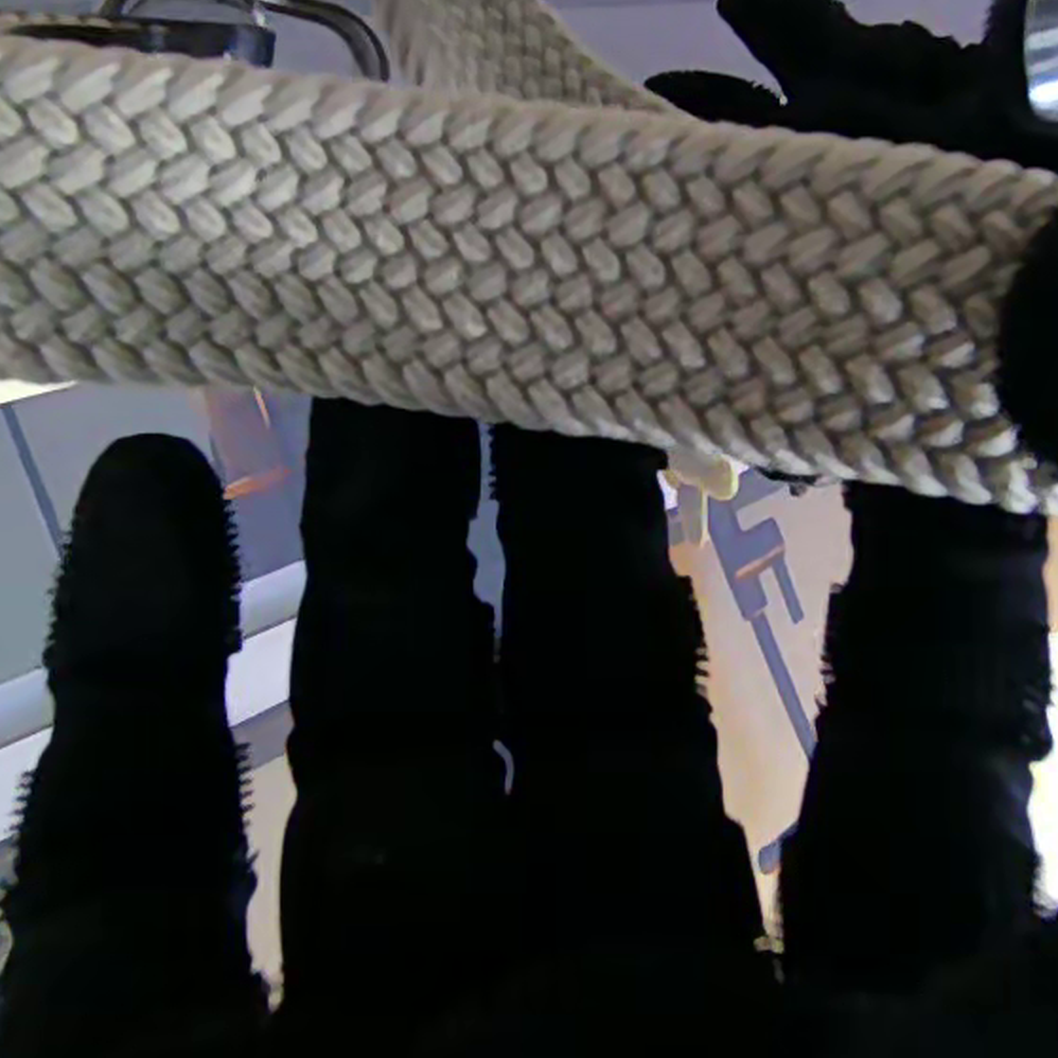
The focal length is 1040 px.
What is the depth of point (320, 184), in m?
0.095
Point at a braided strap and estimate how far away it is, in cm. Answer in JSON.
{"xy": [667, 279], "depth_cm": 9.8}
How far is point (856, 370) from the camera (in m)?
0.099
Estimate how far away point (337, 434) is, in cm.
11.1
